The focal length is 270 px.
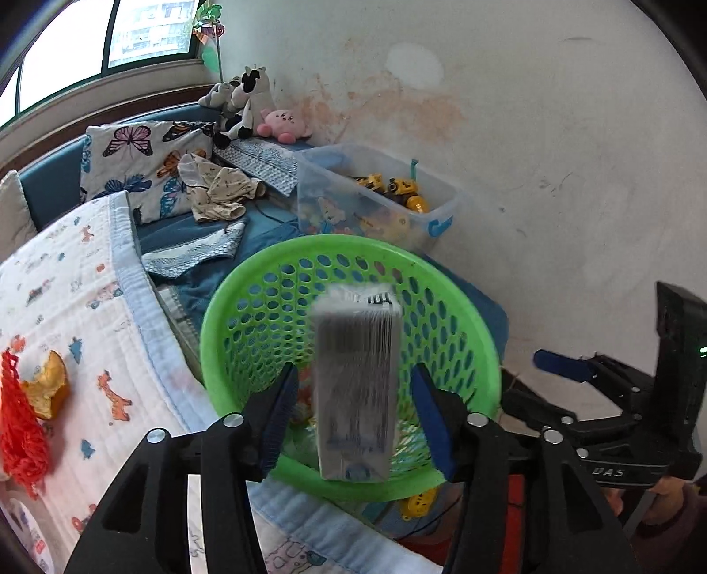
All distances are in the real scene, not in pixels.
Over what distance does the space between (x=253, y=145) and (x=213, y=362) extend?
1015mm

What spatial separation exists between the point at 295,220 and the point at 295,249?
63.3 centimetres

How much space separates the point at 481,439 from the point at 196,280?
707mm

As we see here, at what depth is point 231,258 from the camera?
2.239ft

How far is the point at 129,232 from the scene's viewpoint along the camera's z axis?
259mm

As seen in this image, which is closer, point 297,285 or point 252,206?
point 297,285

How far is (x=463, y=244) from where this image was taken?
0.800 metres

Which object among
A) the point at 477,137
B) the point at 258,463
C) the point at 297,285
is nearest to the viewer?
the point at 258,463

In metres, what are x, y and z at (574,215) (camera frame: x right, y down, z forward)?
(0.604, -0.232, 0.527)

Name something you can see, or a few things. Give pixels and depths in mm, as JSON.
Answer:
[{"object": "blurred carton", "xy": [355, 389], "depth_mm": 122}]

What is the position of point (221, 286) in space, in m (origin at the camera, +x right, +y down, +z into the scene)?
(-0.114, -0.012, 0.217)

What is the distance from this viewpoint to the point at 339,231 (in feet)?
2.353

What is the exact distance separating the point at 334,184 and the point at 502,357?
659 millimetres

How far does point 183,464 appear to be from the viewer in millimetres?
61

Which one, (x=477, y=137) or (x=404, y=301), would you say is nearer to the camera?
(x=404, y=301)

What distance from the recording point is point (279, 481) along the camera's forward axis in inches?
5.37

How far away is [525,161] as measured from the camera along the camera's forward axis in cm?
55.3

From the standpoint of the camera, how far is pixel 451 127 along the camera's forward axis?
63.3 cm
